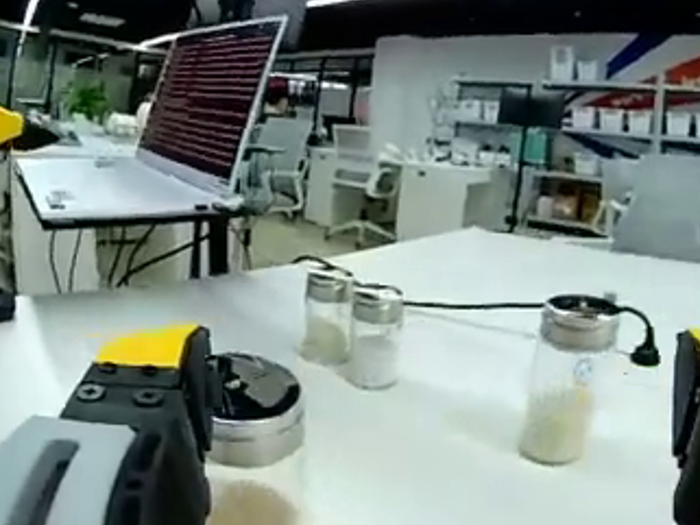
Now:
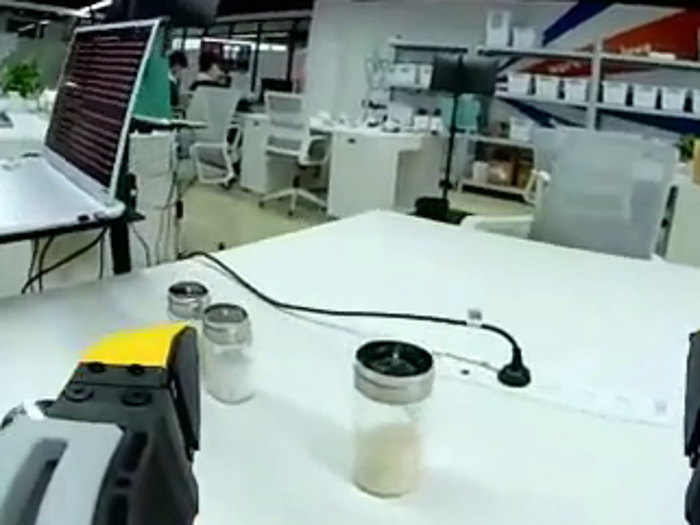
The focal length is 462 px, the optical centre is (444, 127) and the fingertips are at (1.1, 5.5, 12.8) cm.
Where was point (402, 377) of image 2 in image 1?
[594, 320]
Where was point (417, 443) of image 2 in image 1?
[589, 408]
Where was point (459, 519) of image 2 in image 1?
[628, 480]
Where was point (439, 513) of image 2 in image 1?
[605, 479]
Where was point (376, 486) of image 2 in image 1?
[548, 453]
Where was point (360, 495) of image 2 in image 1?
[525, 464]
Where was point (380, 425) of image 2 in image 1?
[553, 389]
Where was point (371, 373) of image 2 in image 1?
[565, 318]
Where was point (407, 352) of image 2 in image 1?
[593, 302]
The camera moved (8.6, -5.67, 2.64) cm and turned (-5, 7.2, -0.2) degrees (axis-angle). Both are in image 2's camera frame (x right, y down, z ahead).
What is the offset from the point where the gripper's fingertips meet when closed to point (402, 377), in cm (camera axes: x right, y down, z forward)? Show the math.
Match in image 1: (594, 320)
Lens distortion: too large to triangulate
Estimated depth ≈ 25.5 cm
Right of the camera ≈ -2.6 cm
Down from the camera ≈ 15.5 cm
From the fingertips = (right, down, depth) - fingertips = (-2.6, 15.5, 25.5) - (1.1, 5.5, 12.8) = (-3.7, 10.0, 12.7) cm
Would closing now pinch that exact spot? no
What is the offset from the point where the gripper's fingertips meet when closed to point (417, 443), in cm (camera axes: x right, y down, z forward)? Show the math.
Match in image 1: (589, 408)
Lens distortion: too large to triangulate
Estimated depth ≈ 26.7 cm
Right of the camera ≈ -1.9 cm
Down from the camera ≈ 22.0 cm
From the fingertips = (right, down, depth) - fingertips = (-1.9, 22.0, 26.7) - (1.1, 5.5, 12.8) = (-3.0, 16.5, 13.9) cm
Would closing now pinch that exact spot? no
